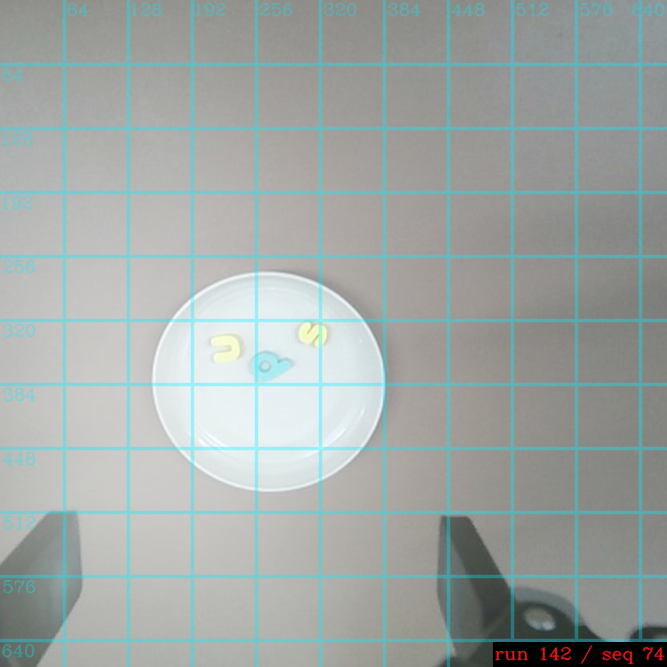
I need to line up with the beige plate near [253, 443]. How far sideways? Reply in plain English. For the beige plate near [253, 443]: 3.3 cm left.
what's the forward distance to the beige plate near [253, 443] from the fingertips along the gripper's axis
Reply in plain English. The beige plate near [253, 443]: 37.9 cm.
